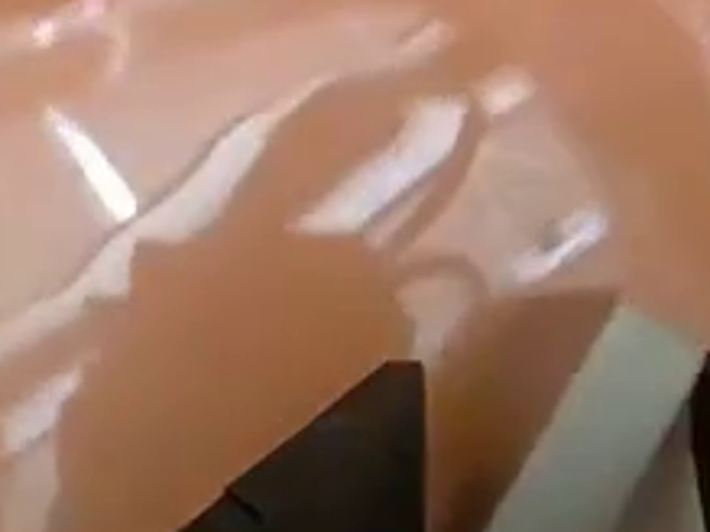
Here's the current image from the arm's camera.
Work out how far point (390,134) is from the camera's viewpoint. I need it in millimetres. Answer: 125
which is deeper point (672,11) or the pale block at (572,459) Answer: point (672,11)
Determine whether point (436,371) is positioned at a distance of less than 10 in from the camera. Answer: yes
